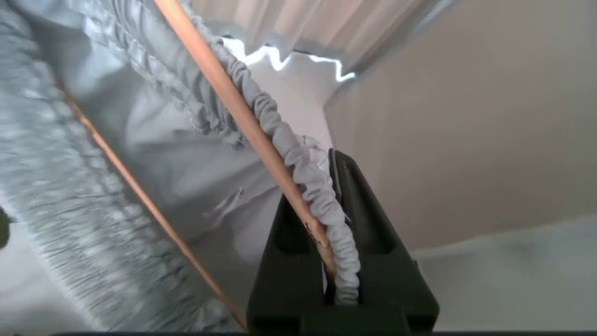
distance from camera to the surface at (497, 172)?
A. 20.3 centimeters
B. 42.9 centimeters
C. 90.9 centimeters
C. 90.9 centimeters
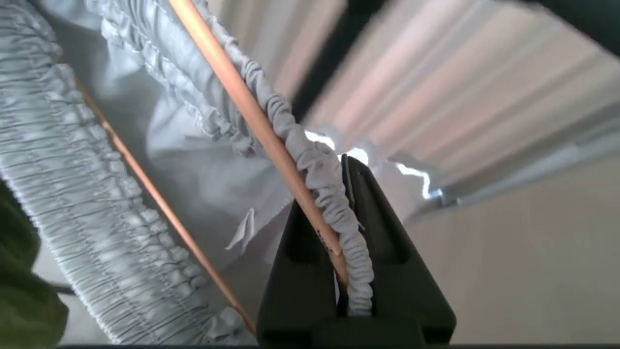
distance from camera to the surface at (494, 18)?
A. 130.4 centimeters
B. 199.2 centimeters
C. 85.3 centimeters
C. 85.3 centimeters
